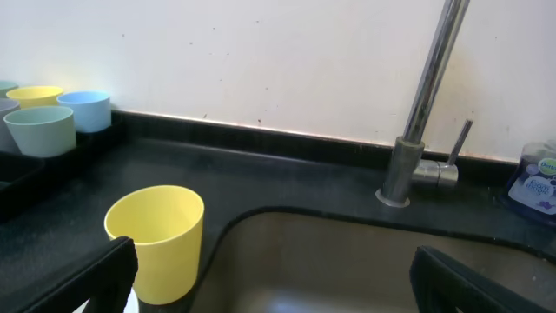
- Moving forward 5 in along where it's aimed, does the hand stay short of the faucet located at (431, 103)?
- Yes.
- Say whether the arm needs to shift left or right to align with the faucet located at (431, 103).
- Right, judging by the image.
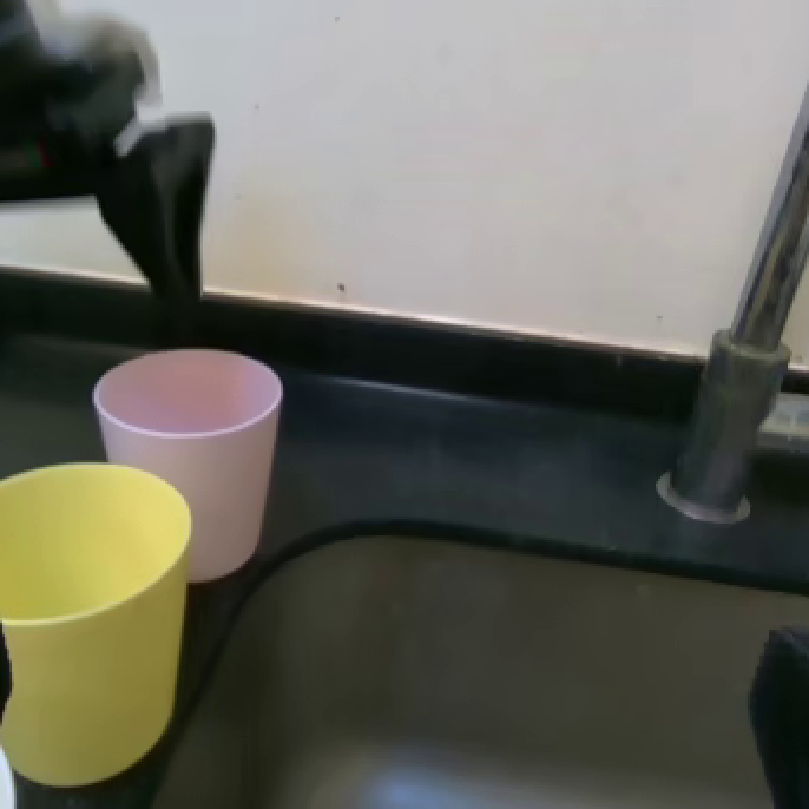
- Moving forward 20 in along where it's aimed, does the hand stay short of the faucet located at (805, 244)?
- No.
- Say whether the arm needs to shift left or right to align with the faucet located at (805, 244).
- Right, judging by the image.
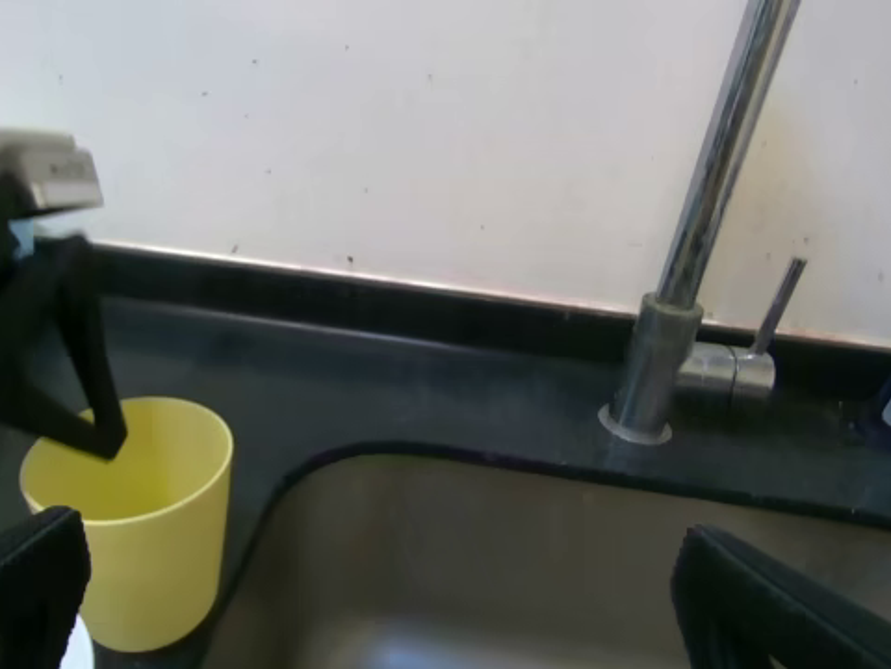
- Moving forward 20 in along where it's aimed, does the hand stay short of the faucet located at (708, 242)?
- No.
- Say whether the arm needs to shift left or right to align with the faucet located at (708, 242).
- Right, judging by the image.
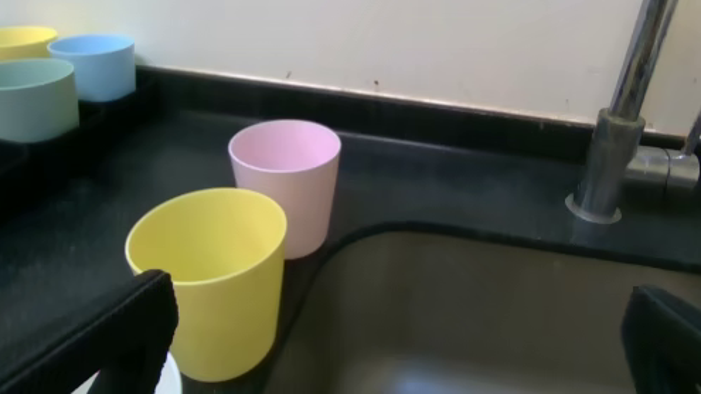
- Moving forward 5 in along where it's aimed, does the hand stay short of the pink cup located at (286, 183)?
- Yes.
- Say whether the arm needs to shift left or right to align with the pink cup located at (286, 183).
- Left, judging by the image.
